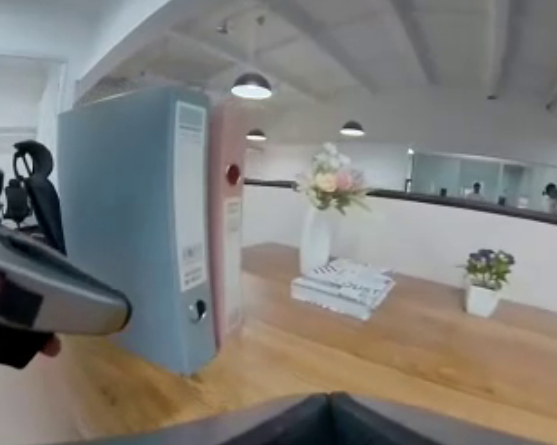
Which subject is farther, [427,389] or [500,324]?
[500,324]

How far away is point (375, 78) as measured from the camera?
524.7 centimetres

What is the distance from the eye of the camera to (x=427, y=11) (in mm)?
2967

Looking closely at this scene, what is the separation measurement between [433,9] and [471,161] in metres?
3.130

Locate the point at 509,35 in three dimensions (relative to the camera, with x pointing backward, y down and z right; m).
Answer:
(-2.642, -2.800, 3.050)

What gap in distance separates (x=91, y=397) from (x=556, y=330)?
83.6cm

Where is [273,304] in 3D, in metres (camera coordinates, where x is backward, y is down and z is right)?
(-0.520, 0.160, -0.012)

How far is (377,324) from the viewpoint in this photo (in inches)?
17.56

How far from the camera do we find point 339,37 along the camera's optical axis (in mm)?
4096

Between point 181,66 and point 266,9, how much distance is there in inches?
86.35

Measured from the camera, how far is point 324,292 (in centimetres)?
51.5

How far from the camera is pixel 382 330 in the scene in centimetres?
42.7

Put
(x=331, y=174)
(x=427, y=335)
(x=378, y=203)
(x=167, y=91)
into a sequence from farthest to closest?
(x=378, y=203) → (x=331, y=174) → (x=427, y=335) → (x=167, y=91)

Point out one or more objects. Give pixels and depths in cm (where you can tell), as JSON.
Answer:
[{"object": "blue binder", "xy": [138, 223]}, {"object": "pink binder", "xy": [226, 216], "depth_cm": 35.2}]

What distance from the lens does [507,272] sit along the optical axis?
0.439m

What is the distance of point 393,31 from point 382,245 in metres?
4.444

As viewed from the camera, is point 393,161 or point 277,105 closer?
point 393,161

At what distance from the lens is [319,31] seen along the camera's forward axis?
3.975 m
